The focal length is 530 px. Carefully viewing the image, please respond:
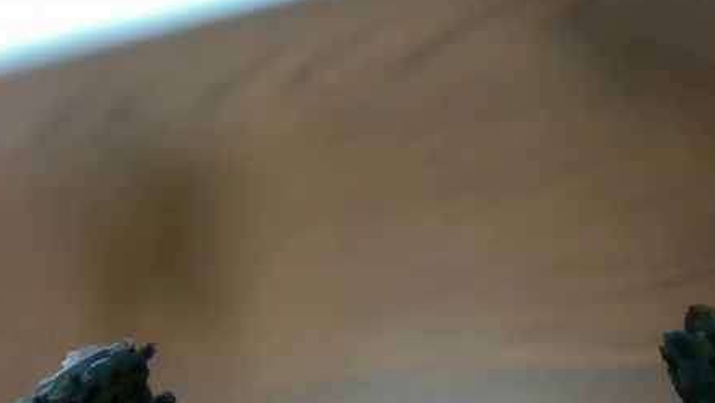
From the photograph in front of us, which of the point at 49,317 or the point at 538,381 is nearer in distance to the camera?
the point at 538,381

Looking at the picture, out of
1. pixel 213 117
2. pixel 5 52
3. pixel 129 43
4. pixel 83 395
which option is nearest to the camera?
pixel 83 395

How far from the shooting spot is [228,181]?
1.571 ft

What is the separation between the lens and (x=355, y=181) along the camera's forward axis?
17.06 inches

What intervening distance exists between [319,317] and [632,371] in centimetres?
22.6

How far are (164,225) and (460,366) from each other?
0.292 m

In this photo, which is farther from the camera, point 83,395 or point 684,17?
point 684,17

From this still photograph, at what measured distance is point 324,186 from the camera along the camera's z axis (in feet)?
1.452

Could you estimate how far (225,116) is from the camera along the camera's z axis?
1.621ft

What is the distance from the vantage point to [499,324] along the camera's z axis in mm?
371

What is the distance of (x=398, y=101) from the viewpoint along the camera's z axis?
43.2cm

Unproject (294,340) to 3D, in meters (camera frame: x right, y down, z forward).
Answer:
(-0.048, 0.109, 0.426)

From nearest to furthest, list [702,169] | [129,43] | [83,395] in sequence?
1. [83,395]
2. [702,169]
3. [129,43]

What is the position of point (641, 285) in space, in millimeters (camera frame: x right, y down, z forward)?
(190, 56, 342)

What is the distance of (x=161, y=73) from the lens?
0.534m

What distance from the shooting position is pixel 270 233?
0.452 meters

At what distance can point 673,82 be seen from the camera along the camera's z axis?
359mm

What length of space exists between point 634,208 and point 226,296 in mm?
327

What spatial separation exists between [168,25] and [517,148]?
37.7 centimetres

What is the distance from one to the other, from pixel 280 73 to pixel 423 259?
0.706ft

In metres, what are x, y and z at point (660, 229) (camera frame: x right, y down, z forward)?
(0.205, 0.019, 0.343)

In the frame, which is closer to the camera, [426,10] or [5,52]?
[426,10]

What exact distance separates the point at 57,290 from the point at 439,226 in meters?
0.377
